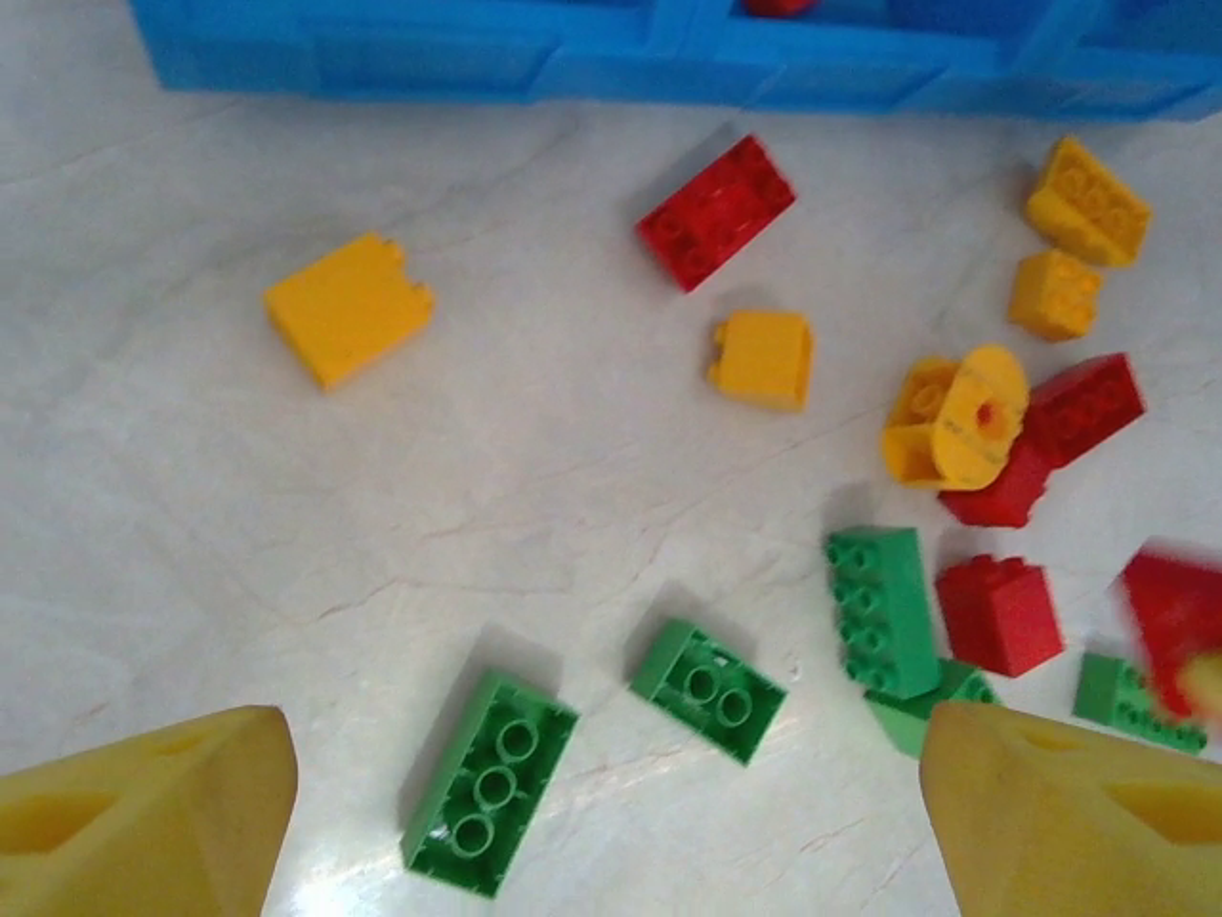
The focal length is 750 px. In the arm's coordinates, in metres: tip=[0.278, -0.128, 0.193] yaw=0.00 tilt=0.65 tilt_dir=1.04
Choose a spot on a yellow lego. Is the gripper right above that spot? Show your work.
Yellow lego: at (350, 306)
Going straight down, the gripper lands at: (417, 613)
Offset right in the image ≈ -0.026 m
Offset up in the image ≈ 0.094 m
Image right, in the arm's axes = (cos(yaw), sin(yaw)) = (cos(0.00), sin(0.00)) = (1.000, 0.000)
Image up, in the arm's axes = (-sin(yaw), cos(yaw)) = (0.000, 1.000)
Move = offset right × image right + offset up × image up = -0.026 × (1.000, 0.000) + 0.094 × (0.000, 1.000) = (-0.026, 0.094) m
Target = tip + move = (0.278, -0.128) + (-0.026, 0.094) = (0.252, -0.034) m
Length of the move = √((-0.026)² + 0.094²) = 0.098 m
Lined up (within 0.02 m)? 0.098 ≥ 0.02, so no
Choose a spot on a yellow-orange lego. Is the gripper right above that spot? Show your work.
Yellow-orange lego: at (1079, 205)
Going straight down, the gripper lands at: (417, 613)
Offset right in the image ≈ 0.294 m
Offset up in the image ≈ 0.178 m
Image right, in the arm's axes = (cos(yaw), sin(yaw)) = (cos(0.00), sin(0.00)) = (1.000, 0.000)
Image up, in the arm's axes = (-sin(yaw), cos(yaw)) = (0.000, 1.000)
Move = offset right × image right + offset up × image up = 0.294 × (1.000, 0.000) + 0.178 × (0.000, 1.000) = (0.294, 0.178) m
Target = tip + move = (0.278, -0.128) + (0.294, 0.178) = (0.572, 0.050) m
Length of the move = √(0.294² + 0.178²) = 0.344 m
Lined up (within 0.02 m)? 0.344 ≥ 0.02, so no
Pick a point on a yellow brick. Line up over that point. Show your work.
Yellow brick: at (1054, 306)
Going straight down, the gripper lands at: (417, 613)
Offset right in the image ≈ 0.275 m
Offset up in the image ≈ 0.128 m
Image right, in the arm's axes = (cos(yaw), sin(yaw)) = (cos(0.00), sin(0.00)) = (1.000, 0.000)
Image up, in the arm's axes = (-sin(yaw), cos(yaw)) = (0.000, 1.000)
Move = offset right × image right + offset up × image up = 0.275 × (1.000, 0.000) + 0.128 × (0.000, 1.000) = (0.275, 0.128) m
Target = tip + move = (0.278, -0.128) + (0.275, 0.128) = (0.553, 0.000) m
Length of the move = √(0.275² + 0.128²) = 0.303 m
Already lined up (within 0.02 m)? 0.303 ≥ 0.02, so no
